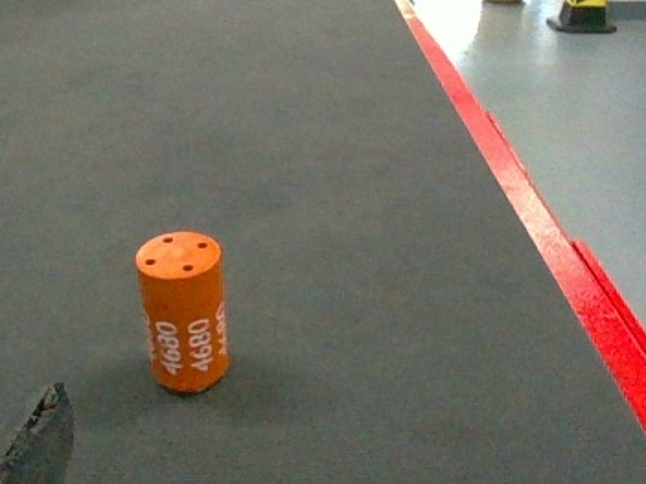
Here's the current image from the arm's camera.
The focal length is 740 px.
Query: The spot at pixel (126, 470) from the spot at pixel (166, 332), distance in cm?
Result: Roughly 7.0 cm
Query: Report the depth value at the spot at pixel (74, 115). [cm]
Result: Roughly 78.3 cm
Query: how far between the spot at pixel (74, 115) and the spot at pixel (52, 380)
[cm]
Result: Roughly 44.4 cm
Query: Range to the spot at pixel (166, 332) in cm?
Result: Roughly 38.3 cm
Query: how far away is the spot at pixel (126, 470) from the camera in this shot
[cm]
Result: Roughly 36.0 cm
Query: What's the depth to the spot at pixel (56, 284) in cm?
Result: Roughly 49.7 cm
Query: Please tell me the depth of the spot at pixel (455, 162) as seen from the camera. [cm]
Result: Roughly 68.3 cm
